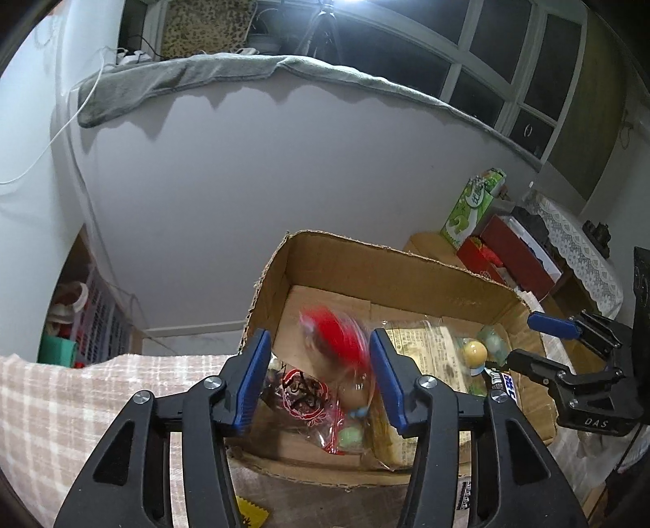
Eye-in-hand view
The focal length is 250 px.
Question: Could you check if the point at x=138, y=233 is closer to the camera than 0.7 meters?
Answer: Yes.

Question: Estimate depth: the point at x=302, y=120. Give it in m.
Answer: 0.430 meters.

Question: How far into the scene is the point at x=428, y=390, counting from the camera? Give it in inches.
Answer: 2.8 inches.

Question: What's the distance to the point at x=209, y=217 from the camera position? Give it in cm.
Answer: 52.0 centimeters.

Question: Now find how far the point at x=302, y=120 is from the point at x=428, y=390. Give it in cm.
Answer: 49.6 centimeters.

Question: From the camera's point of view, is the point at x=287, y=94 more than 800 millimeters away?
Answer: No.

